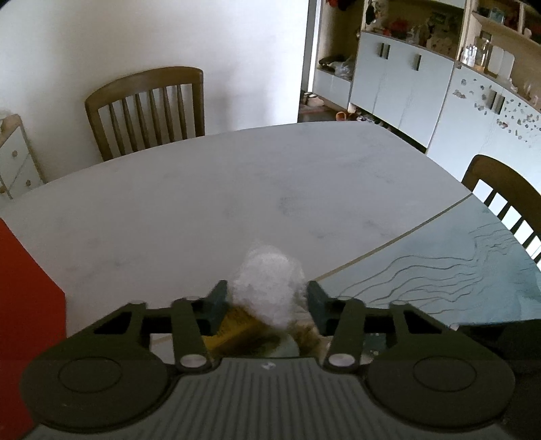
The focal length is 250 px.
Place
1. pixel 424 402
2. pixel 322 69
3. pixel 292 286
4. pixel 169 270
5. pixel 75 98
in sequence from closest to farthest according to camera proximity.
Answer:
pixel 424 402
pixel 292 286
pixel 169 270
pixel 75 98
pixel 322 69

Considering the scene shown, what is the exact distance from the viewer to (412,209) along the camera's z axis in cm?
29.1

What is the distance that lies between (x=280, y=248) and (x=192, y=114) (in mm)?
863

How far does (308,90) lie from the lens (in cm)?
266.1

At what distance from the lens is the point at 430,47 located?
1.372 metres

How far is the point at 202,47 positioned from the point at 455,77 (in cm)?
168.5

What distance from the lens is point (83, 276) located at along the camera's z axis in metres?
0.198

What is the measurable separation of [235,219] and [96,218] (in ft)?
0.558

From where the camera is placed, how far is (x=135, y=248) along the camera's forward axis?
22.8cm

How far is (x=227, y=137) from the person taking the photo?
38.9 cm

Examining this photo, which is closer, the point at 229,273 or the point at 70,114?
the point at 229,273

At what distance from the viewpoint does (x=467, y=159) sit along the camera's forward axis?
1382mm

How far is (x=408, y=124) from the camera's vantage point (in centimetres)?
177.0

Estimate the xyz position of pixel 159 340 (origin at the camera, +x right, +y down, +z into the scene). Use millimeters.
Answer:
(-85, 88, 168)

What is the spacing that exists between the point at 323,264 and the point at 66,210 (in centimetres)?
32.6

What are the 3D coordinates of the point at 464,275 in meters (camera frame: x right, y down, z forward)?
(0.223, 0.057, 0.220)

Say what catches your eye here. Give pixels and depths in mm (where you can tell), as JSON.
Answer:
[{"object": "yellow packet", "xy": [233, 325], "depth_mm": 135}, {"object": "red box", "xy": [23, 304]}]

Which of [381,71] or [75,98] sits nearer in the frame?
[75,98]
